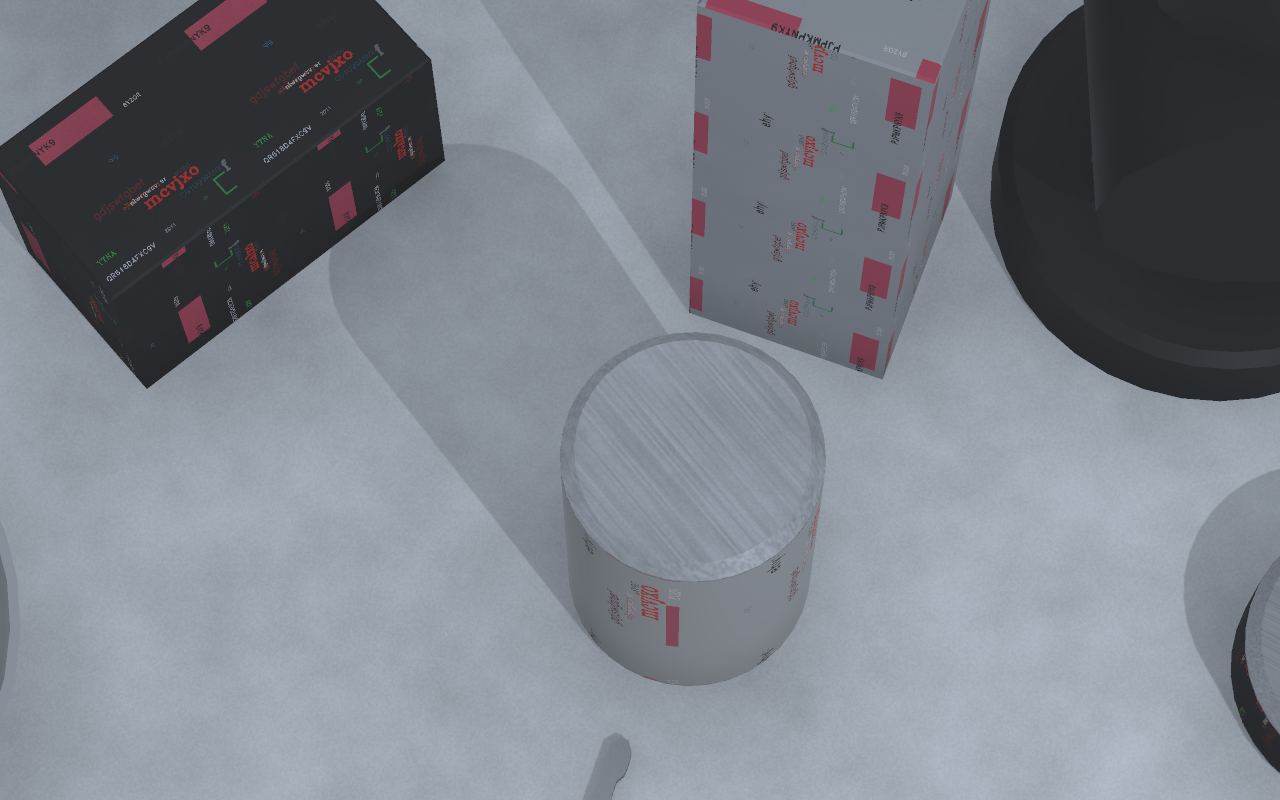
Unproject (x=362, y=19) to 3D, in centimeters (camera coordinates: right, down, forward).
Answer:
(-8.4, -11.6, 101.0)

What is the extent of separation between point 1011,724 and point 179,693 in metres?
0.253

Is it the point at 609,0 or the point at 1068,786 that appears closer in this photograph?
the point at 1068,786

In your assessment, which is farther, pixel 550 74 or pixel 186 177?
pixel 550 74

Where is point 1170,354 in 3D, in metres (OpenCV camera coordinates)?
(0.162, -0.014, 1.013)

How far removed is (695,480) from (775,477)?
0.022 m

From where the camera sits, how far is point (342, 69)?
100.4 cm

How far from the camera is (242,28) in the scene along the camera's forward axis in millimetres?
1009

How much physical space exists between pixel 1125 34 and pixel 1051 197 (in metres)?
0.112

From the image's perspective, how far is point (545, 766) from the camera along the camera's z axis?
1.000m

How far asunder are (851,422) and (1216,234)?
0.145 meters

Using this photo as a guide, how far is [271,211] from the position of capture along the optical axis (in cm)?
100.8

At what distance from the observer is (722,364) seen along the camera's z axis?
0.929 meters

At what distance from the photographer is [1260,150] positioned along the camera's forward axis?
0.896 m

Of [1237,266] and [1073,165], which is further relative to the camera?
[1073,165]

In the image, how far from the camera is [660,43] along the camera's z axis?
3.570ft

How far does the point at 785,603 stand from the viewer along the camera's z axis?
0.968 metres
